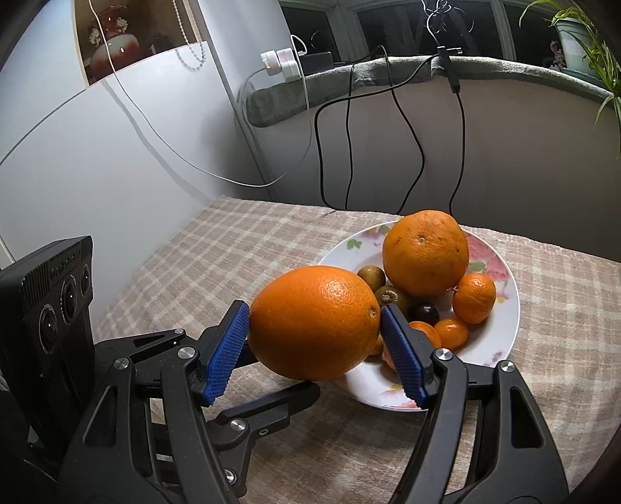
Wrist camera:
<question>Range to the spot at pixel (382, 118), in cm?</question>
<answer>~33.8 cm</answer>
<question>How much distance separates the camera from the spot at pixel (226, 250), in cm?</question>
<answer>~34.3 cm</answer>
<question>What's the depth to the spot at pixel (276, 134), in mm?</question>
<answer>~491 mm</answer>
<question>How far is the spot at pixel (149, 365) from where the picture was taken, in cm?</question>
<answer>~6.5 cm</answer>
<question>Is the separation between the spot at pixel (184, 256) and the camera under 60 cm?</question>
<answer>yes</answer>
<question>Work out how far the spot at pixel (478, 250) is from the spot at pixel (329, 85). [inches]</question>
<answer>~13.5 in</answer>
